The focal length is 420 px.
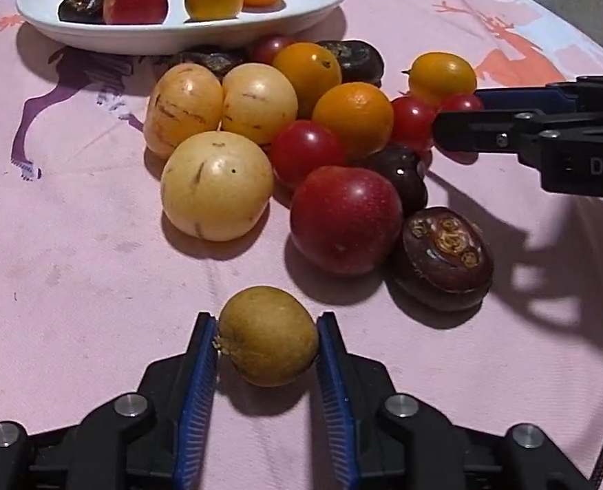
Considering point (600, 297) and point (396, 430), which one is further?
point (600, 297)

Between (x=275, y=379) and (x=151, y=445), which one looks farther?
(x=275, y=379)

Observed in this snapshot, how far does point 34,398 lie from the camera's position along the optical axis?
0.110m

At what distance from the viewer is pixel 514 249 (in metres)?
0.172

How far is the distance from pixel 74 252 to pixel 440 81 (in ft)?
0.655

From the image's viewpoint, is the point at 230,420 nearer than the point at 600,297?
Yes

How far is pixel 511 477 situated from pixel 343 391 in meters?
0.039

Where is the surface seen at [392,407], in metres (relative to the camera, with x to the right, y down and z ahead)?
(0.018, 0.032, 0.077)

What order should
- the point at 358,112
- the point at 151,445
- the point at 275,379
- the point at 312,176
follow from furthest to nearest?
1. the point at 358,112
2. the point at 312,176
3. the point at 275,379
4. the point at 151,445

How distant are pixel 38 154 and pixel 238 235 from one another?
114 millimetres

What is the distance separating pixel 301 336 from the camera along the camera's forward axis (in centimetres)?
10.8

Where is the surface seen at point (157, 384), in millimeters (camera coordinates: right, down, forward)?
(-31, 31, 85)

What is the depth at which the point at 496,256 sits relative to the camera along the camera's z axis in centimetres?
16.9

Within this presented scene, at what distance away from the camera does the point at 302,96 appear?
18.8cm

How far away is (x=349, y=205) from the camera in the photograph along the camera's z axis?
133 millimetres

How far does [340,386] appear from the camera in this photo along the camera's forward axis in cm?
8.8

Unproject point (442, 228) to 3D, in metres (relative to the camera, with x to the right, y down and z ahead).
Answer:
(0.052, -0.006, 0.150)

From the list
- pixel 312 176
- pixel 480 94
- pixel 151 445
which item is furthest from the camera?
pixel 480 94

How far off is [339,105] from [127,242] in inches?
4.07

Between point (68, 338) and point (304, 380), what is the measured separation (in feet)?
0.263

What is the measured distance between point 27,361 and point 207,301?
2.64 inches

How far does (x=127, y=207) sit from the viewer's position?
0.531ft

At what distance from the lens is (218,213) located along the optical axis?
0.141 meters
